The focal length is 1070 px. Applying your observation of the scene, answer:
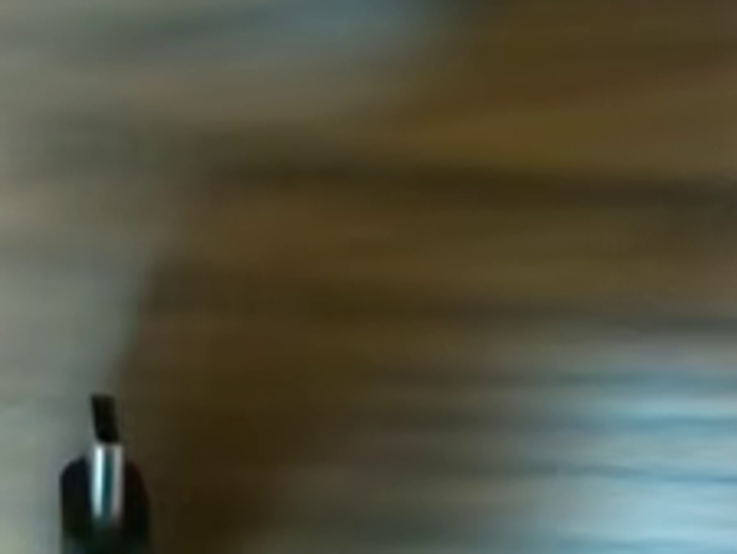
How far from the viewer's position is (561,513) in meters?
0.089

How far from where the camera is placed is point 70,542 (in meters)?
0.091

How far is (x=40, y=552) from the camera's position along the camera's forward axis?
0.098 metres

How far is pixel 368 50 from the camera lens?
74 millimetres

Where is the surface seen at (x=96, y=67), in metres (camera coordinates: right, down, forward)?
(-0.020, -0.016, 0.076)

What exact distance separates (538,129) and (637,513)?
1.27 inches

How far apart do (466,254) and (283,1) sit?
2.2 centimetres

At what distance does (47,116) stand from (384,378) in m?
0.033

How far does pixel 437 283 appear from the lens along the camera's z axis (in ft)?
0.267

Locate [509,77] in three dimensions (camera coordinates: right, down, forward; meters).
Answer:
(0.009, -0.013, 0.074)

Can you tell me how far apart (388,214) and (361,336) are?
10mm

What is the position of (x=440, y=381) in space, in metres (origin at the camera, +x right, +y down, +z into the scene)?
(0.005, 0.008, 0.085)

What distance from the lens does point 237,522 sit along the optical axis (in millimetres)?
93

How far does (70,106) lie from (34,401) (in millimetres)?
28

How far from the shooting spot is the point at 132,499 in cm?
9.1

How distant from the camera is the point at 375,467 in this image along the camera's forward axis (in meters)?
0.089

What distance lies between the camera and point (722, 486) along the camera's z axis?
86 millimetres

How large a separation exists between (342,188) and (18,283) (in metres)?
0.028
